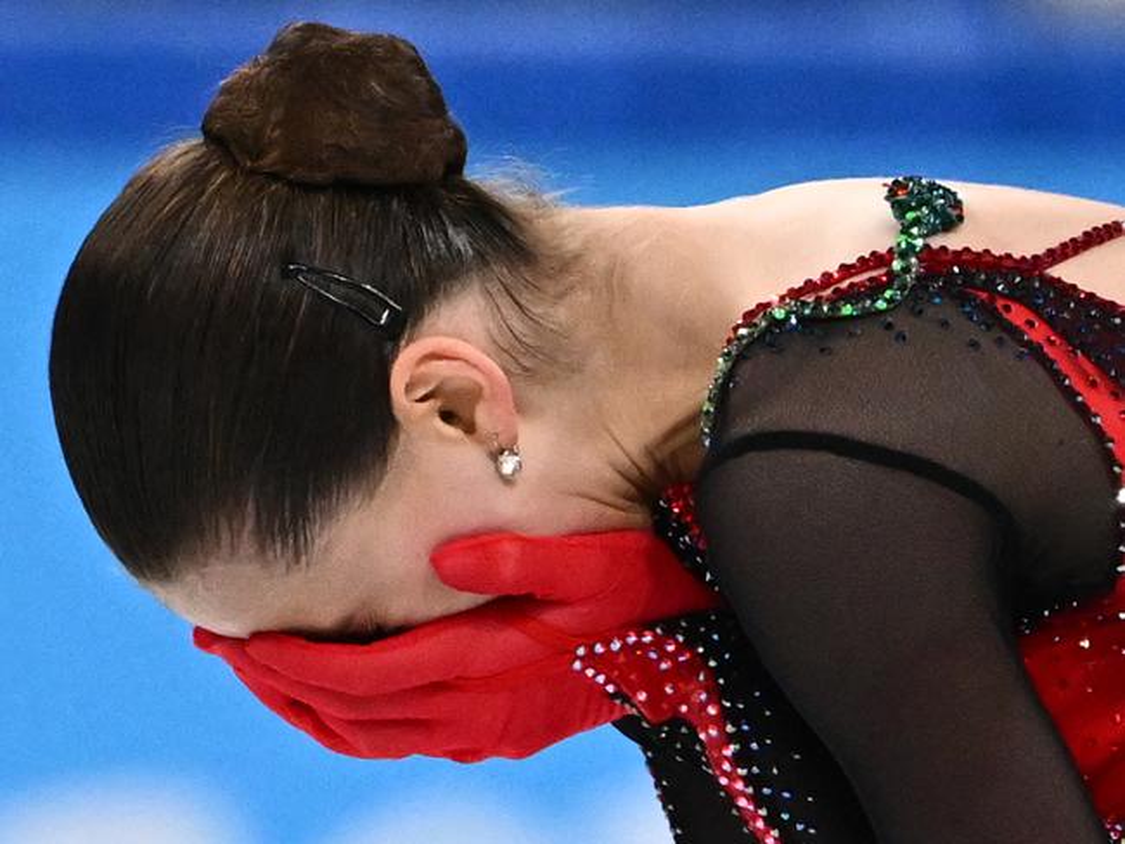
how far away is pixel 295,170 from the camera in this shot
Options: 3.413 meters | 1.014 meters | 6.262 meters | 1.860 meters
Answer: 1.014 meters
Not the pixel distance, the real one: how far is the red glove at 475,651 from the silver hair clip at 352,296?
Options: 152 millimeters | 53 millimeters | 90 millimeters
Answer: 152 millimeters
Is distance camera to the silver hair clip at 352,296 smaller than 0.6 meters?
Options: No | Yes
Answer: No
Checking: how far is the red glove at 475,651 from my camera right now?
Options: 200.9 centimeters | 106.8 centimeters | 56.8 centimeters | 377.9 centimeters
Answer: 106.8 centimeters
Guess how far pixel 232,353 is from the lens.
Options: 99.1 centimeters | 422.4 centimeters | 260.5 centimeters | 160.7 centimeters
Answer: 99.1 centimeters
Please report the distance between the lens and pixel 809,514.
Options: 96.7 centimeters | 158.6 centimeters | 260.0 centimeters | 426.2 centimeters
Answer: 96.7 centimeters
